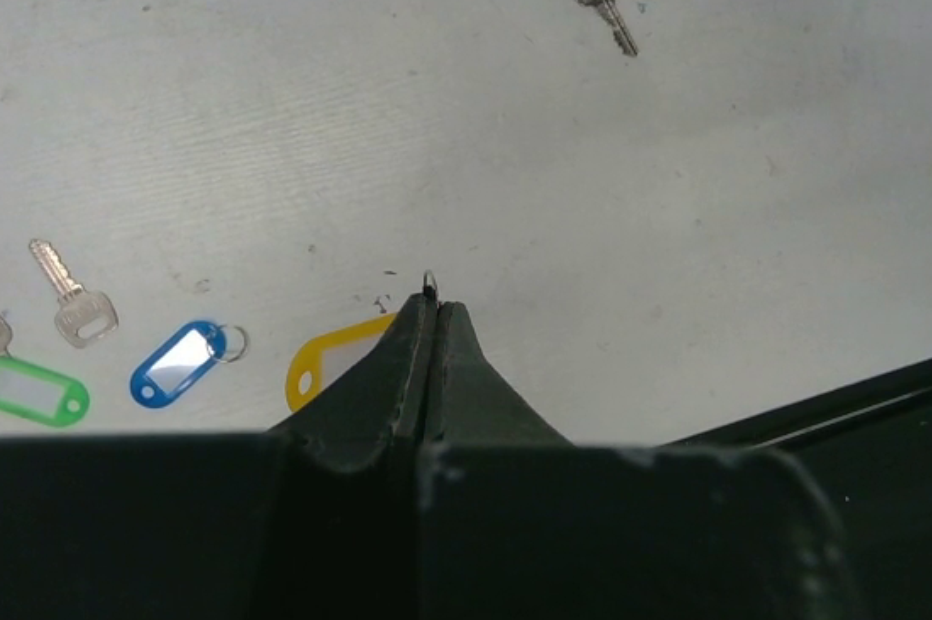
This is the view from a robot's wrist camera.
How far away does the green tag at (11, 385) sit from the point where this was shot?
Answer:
293 millimeters.
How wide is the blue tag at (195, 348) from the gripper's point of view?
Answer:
22 millimeters.
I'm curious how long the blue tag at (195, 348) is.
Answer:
51 millimeters.
